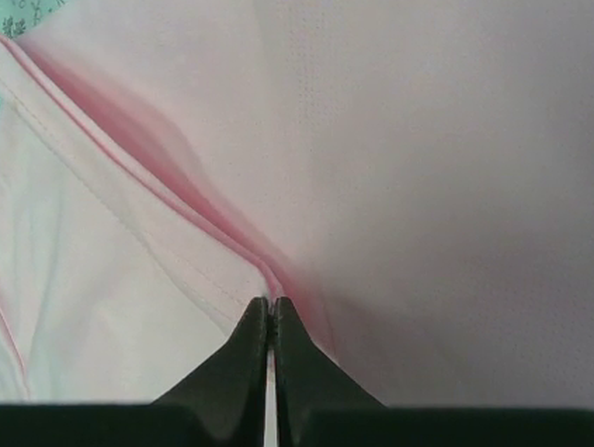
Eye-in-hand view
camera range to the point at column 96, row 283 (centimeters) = 23.9
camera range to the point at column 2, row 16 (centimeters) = 30.1
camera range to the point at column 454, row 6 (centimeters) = 12.8
